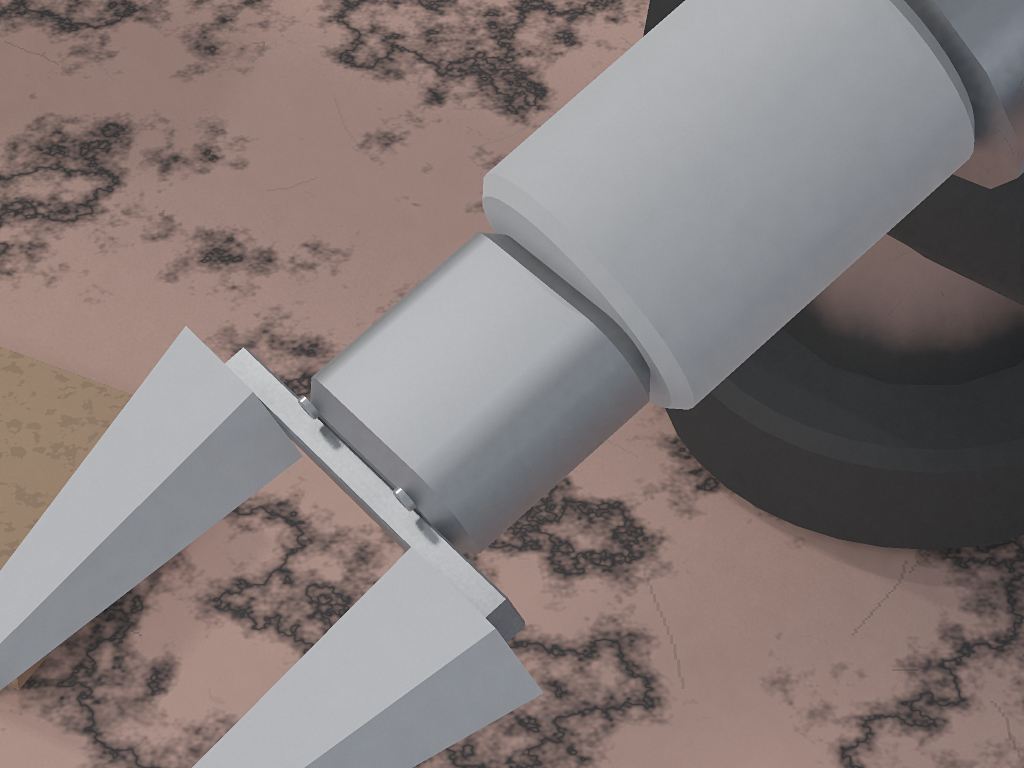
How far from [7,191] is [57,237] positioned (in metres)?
0.027

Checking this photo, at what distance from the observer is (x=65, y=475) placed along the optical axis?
71.9 cm

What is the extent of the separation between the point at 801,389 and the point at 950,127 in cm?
20.1

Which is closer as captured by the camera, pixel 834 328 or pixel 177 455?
pixel 177 455

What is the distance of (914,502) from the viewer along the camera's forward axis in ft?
2.365

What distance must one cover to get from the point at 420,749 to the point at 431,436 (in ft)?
0.187

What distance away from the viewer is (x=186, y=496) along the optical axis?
55.2cm

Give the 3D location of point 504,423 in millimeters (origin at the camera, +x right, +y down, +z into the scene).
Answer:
(-1, 7, 519)

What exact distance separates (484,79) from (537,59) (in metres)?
0.019

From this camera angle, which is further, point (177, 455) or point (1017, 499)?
point (1017, 499)

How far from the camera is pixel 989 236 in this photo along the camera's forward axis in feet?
2.171

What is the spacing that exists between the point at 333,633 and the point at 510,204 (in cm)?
8.5

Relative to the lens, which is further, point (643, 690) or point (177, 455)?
point (643, 690)

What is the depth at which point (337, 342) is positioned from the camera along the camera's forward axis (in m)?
0.796

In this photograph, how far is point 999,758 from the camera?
686mm

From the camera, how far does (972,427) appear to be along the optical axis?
0.720 metres

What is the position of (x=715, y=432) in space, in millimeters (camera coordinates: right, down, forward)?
(52, 12, 741)

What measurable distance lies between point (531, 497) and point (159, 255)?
0.321m

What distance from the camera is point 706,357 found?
528 mm

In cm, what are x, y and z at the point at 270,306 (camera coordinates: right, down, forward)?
(-6.7, -2.2, 80.7)

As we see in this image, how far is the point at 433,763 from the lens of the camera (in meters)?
0.685
